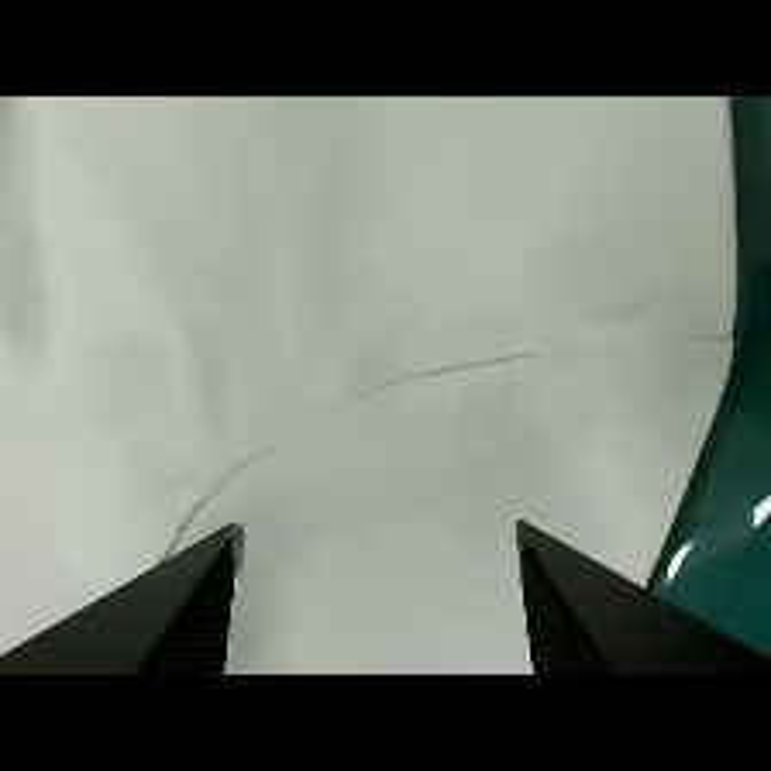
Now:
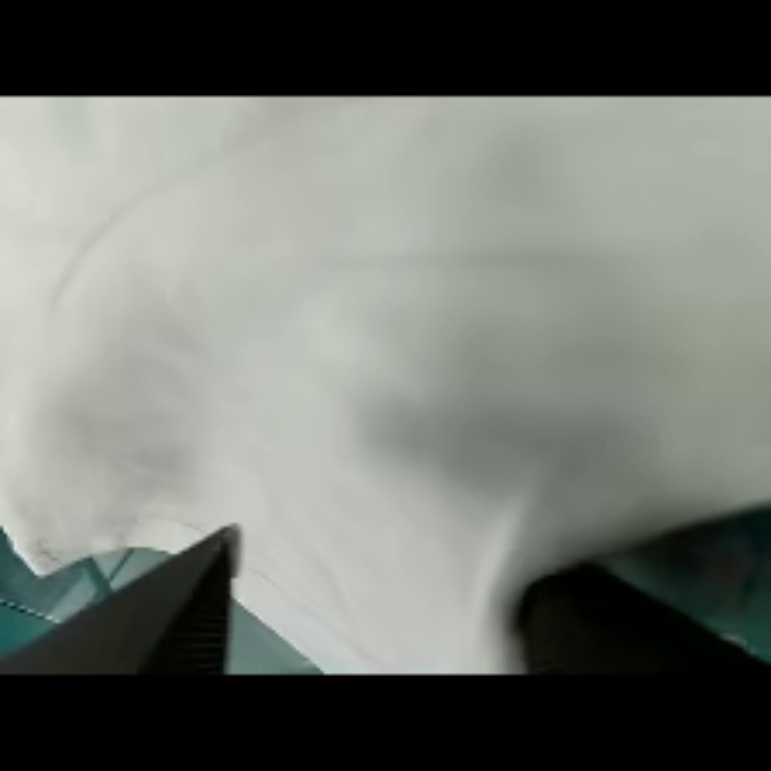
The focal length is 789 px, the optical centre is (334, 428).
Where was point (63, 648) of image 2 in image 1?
on the gripper
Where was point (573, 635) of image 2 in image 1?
on the gripper
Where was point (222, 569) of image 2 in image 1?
on the gripper
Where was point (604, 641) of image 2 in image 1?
on the gripper
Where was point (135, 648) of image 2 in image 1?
on the gripper
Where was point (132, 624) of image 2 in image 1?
on the gripper
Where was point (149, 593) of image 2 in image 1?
on the gripper
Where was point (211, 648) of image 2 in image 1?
on the gripper
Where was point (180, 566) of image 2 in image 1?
on the gripper
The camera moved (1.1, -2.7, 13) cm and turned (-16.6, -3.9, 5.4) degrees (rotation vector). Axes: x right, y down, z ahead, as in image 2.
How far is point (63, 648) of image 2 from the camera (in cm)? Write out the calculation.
Same point in image 1: it moves with the camera, so can't triangulate
Estimated depth ≈ 10.9 cm
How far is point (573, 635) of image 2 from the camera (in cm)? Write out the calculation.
Same point in image 1: it moves with the camera, so can't triangulate
Estimated depth ≈ 14.1 cm
